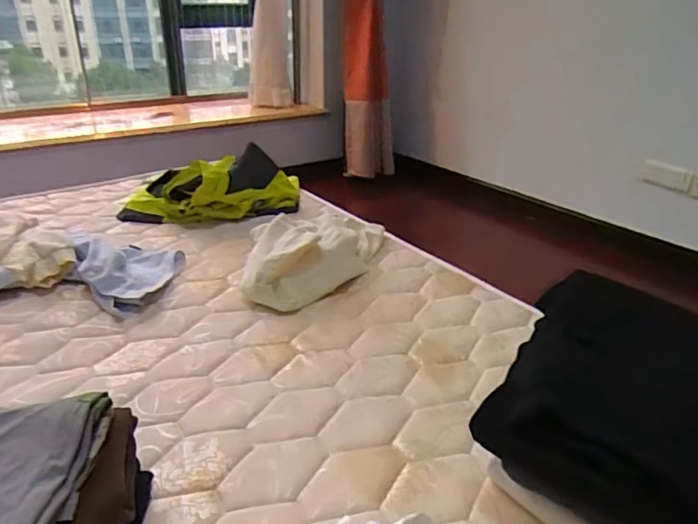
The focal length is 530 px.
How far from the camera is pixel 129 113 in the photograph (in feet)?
7.56

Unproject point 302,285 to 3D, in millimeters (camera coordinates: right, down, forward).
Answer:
(-88, 44, 1018)

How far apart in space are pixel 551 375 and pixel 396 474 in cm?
23.5

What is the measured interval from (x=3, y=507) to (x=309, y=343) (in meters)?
0.49

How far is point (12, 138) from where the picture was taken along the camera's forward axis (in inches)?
91.68

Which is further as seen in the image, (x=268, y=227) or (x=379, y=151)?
(x=379, y=151)

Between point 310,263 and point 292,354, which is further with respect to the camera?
point 310,263

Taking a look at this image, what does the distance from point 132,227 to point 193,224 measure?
150mm

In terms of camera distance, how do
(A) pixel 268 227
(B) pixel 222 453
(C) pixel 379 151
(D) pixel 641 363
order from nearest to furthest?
(D) pixel 641 363
(B) pixel 222 453
(A) pixel 268 227
(C) pixel 379 151

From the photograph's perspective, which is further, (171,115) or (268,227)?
(171,115)

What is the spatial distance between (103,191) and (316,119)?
1450 millimetres

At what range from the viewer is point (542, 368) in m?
0.58

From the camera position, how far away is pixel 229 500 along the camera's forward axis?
631mm

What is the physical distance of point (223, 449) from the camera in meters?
0.70

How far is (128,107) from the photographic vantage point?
228.9 centimetres

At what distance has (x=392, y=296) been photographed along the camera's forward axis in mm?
1035

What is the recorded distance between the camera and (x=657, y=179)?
2.04 meters

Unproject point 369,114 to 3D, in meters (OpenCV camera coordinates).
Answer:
(0.104, -0.747, 2.710)

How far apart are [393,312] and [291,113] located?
1851mm

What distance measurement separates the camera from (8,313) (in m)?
1.00

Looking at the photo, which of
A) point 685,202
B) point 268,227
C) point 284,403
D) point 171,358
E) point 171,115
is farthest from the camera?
point 171,115

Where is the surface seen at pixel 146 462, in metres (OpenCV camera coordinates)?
(-0.265, 0.262, 0.696)

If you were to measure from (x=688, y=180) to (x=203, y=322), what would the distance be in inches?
71.79
